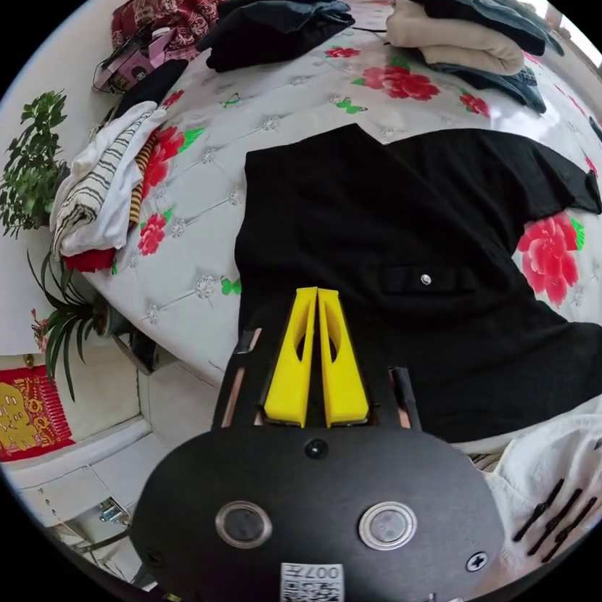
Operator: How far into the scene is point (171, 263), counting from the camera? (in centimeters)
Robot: Roughly 26.3 cm.
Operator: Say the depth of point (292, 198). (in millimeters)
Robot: Roughly 223 mm.
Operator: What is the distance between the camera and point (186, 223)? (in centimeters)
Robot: Roughly 26.2 cm.
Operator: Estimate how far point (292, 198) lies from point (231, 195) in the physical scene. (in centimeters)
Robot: Roughly 8.9 cm.
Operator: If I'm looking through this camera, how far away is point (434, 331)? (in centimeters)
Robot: Roughly 18.2 cm.
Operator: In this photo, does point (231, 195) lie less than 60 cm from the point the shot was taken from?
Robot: Yes.
